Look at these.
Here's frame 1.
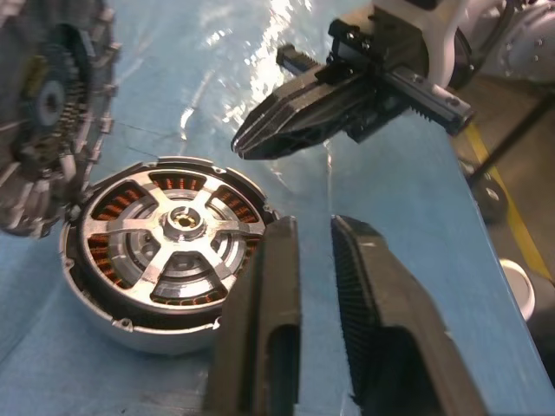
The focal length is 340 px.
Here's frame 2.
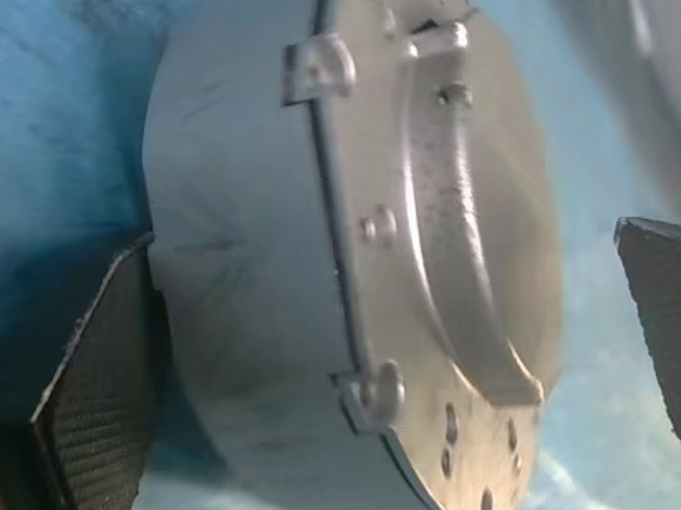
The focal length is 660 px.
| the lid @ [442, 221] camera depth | 84 mm |
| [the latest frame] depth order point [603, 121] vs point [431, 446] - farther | point [603, 121] |
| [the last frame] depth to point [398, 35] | 86 mm |
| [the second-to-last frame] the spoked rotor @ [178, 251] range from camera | 145 mm |
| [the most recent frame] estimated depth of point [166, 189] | 82 mm |
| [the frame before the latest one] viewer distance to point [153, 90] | 268 mm |
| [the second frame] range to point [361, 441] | 76 mm |
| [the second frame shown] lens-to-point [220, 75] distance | 79 mm |
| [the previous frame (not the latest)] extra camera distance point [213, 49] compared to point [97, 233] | 191 mm |
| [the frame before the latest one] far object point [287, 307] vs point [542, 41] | point [542, 41] |
